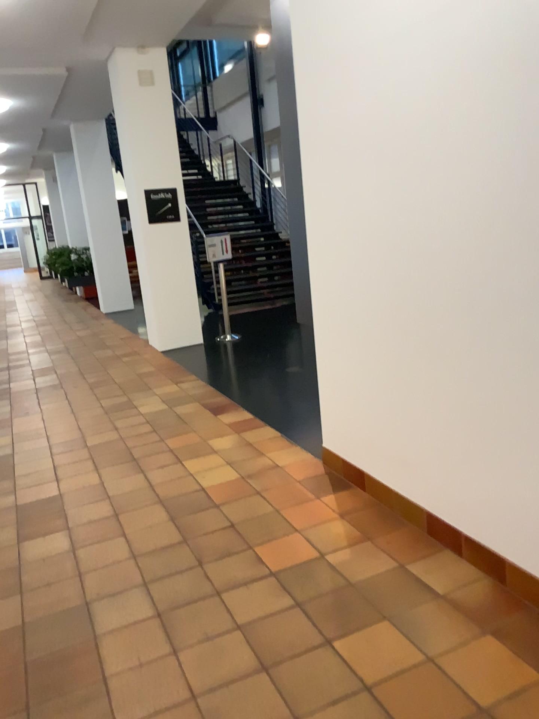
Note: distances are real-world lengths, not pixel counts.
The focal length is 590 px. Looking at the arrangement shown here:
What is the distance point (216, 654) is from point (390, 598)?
711 mm

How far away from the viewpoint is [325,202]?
3.09 meters

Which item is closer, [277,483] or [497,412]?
[497,412]

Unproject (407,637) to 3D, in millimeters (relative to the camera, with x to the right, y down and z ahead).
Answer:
(495, 1019, 2107)

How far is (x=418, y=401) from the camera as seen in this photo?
265cm

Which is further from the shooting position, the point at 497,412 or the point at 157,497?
the point at 157,497

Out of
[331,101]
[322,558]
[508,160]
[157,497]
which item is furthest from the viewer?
[157,497]

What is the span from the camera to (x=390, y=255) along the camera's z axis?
2.65 m

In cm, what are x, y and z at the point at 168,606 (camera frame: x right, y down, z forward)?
(-41, 105, 243)

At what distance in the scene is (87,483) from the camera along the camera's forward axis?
3.75 m

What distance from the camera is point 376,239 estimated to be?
272cm

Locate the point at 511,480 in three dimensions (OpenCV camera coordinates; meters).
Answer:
(0.91, 0.48, 2.20)

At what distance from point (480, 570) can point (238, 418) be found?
2.56m

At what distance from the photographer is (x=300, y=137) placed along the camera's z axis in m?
3.18

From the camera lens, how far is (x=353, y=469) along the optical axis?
11.1ft

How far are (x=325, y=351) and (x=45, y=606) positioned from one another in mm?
1876

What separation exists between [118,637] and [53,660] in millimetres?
237

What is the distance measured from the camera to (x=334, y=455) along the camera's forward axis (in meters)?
3.51

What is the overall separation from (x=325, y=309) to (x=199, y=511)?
1.31 m

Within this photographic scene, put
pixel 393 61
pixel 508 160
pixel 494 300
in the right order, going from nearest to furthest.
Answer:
1. pixel 508 160
2. pixel 494 300
3. pixel 393 61

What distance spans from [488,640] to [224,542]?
1283mm

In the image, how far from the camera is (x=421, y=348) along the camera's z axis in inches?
101

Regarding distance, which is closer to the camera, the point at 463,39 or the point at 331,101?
the point at 463,39
